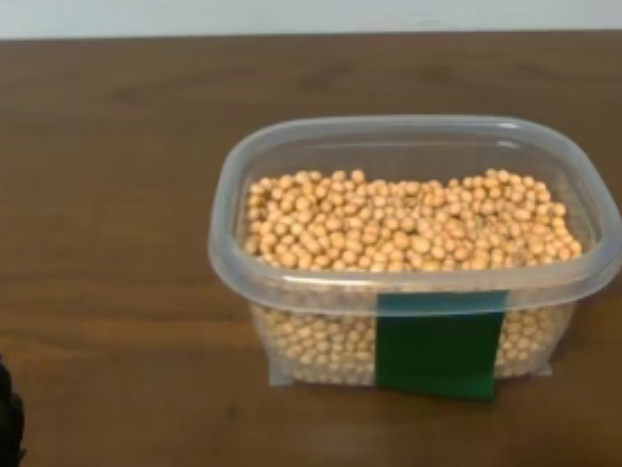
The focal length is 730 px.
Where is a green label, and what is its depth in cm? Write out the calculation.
Position in the image: (436, 351)
Edge pixels: (378, 341), (497, 346)
Size in the image = sqrt((497 - 378)^2 + (346 - 341)^2) = 119 px
Actual size ≈ 4.4 cm
Depth = focal length * actual size / size in the image = 730 * 4.4 / 119 = 27.0 cm
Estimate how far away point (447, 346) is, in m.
0.270
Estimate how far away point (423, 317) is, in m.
0.250
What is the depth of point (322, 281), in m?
0.248
